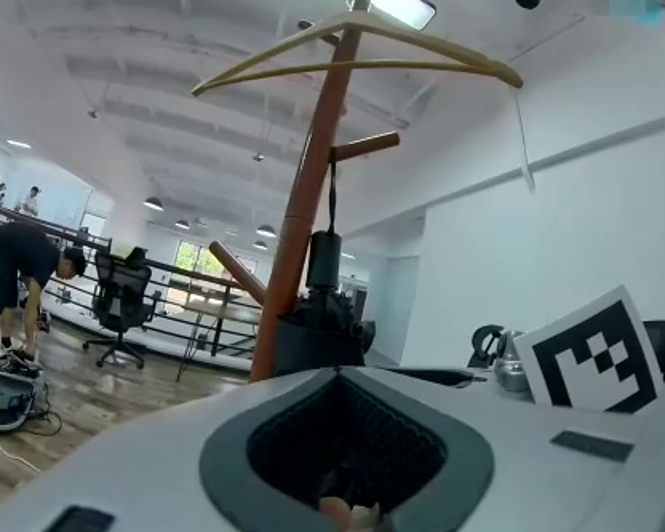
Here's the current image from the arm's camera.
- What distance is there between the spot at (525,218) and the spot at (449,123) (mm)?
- 1291 mm
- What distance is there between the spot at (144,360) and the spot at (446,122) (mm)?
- 3898 mm
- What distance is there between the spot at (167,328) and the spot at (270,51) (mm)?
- 3222 mm
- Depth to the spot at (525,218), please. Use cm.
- 123.1 cm
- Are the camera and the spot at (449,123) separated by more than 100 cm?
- yep
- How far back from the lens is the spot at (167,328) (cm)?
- 259.9 cm
